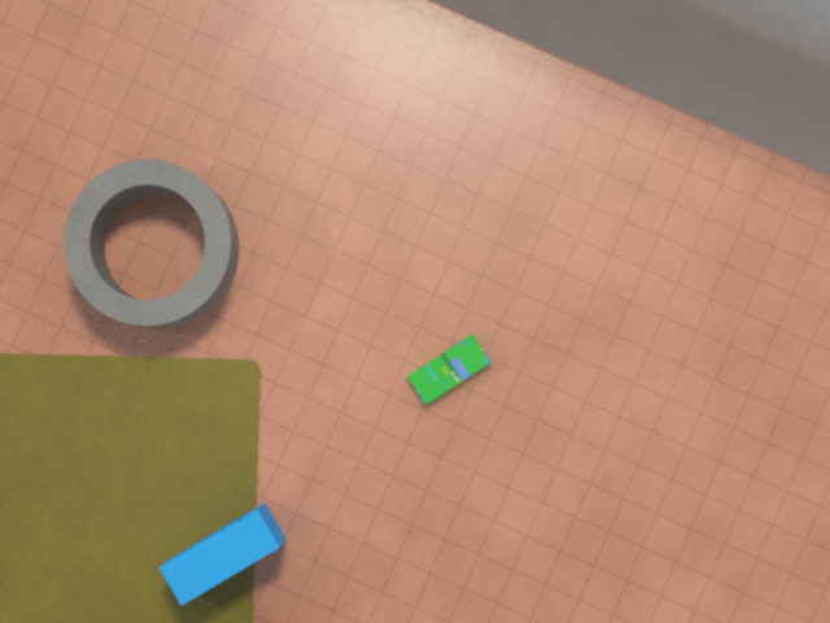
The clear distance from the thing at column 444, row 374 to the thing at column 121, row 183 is 13.7 centimeters.
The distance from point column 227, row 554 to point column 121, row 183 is 25.2 centimeters.
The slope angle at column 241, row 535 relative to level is 0°.
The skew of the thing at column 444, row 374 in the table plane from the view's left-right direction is 33°.
